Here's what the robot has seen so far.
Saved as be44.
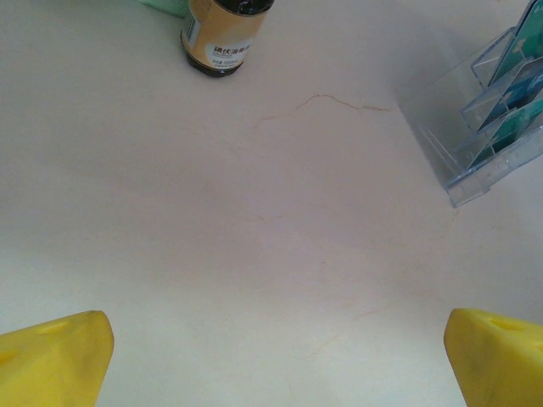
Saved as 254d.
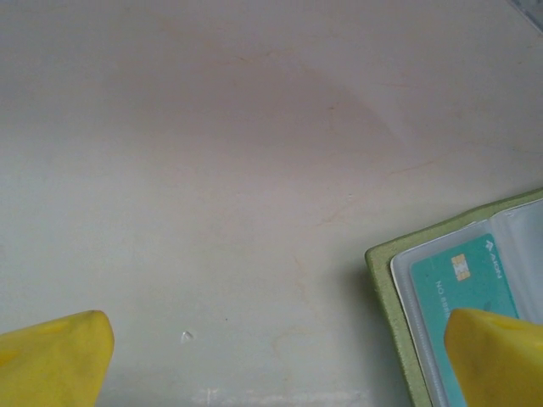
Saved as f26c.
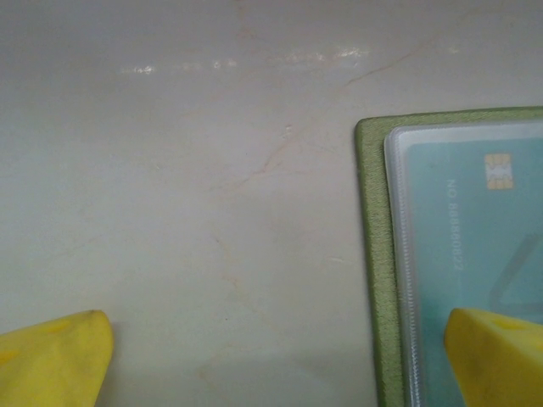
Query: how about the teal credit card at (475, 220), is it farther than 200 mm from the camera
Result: no
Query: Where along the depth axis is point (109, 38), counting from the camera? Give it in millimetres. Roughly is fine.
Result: Somewhere near 105 mm.
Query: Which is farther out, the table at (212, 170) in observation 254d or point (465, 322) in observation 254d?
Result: I'd go with the table at (212, 170) in observation 254d.
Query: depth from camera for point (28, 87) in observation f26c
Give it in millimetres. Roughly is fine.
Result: Roughly 103 mm from the viewpoint.
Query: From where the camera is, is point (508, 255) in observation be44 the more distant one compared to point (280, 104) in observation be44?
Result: yes
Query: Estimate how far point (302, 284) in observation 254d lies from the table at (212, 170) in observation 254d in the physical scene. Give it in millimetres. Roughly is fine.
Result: Somewhere around 69 mm.
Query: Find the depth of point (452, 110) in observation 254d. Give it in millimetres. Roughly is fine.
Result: The camera is 180 mm from point (452, 110) in observation 254d.
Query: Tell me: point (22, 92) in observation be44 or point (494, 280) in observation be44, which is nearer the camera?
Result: The closer one is point (22, 92) in observation be44.
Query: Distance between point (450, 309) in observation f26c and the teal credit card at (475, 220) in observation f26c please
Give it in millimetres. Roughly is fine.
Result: roughly 28 mm
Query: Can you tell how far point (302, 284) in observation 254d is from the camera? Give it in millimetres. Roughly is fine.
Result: I'd estimate 160 mm.
